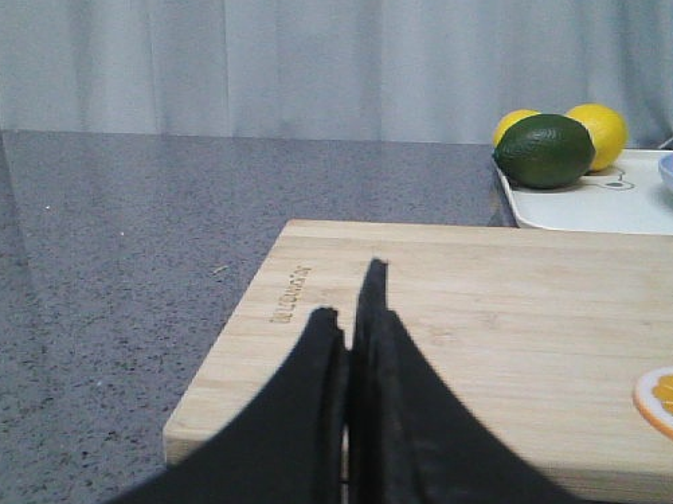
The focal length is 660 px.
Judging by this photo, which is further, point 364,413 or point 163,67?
point 163,67

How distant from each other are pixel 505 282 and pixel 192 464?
319mm

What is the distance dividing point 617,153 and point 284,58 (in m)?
0.384

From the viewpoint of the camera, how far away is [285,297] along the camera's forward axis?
13.93 inches

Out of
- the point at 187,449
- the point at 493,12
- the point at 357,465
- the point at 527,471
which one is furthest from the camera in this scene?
the point at 493,12

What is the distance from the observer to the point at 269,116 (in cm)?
79.2

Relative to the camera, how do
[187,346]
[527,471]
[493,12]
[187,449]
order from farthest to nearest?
1. [493,12]
2. [187,346]
3. [187,449]
4. [527,471]

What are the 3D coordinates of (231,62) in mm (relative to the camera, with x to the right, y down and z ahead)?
(-123, -223, 769)

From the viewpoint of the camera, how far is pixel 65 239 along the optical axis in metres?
0.485

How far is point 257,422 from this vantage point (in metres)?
0.082

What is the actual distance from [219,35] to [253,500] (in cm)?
75.7

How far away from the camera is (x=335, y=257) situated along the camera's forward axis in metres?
0.404

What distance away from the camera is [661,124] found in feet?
2.446

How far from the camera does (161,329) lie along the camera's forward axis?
356 millimetres

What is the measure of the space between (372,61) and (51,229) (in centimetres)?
41.1

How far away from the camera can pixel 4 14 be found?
77.3 cm

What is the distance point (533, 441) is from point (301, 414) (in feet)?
0.605

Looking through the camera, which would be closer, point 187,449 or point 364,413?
point 364,413

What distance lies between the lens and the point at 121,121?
0.812m

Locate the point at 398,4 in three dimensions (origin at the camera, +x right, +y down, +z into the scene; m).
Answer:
(0.070, -0.279, 0.728)

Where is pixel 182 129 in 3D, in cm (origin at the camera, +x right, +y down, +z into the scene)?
(-18.9, -15.0, 80.9)

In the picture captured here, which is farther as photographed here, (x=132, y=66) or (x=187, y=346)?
(x=132, y=66)

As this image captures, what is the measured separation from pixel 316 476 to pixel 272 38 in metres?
0.740
